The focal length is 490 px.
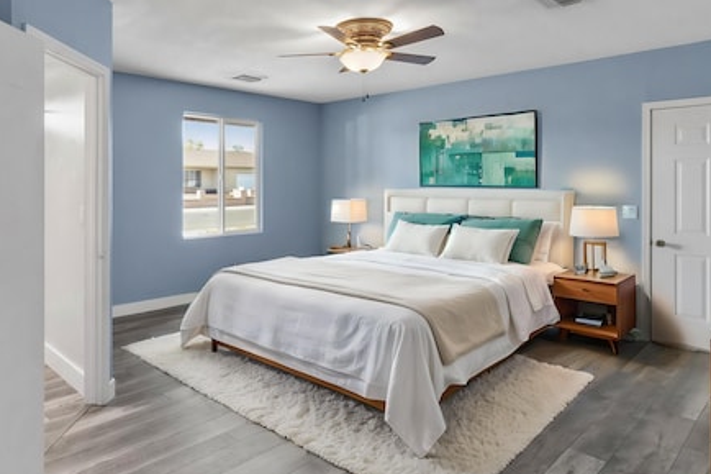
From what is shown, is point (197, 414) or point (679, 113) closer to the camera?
point (197, 414)

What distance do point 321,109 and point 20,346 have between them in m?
5.49

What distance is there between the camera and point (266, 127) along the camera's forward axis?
6.20 m

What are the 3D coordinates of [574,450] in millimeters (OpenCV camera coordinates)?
(1098, 1076, 2797)

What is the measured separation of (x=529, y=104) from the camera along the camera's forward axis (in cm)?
501

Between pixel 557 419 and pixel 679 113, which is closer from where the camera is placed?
pixel 557 419

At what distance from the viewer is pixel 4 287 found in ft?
6.11

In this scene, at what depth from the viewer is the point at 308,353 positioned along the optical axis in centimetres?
322

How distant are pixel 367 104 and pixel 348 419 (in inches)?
172

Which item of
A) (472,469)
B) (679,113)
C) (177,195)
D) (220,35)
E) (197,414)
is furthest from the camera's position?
(177,195)

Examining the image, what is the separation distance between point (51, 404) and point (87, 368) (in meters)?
0.35

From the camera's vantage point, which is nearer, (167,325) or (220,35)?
(220,35)

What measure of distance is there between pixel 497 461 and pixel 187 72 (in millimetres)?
4242

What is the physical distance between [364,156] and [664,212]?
10.7ft

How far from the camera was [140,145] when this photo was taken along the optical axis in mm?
4921

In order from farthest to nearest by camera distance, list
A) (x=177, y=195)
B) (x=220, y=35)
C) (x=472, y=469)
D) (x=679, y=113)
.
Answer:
(x=177, y=195)
(x=679, y=113)
(x=220, y=35)
(x=472, y=469)

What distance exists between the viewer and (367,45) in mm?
3251

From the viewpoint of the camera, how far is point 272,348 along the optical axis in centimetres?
343

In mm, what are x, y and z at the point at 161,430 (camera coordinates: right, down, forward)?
(-1104, 1082, 2776)

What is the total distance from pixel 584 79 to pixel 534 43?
3.02 feet

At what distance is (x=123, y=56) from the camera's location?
161 inches

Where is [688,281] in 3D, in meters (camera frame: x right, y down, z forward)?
(2.67, 0.33, 4.41)

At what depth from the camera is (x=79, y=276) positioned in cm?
314
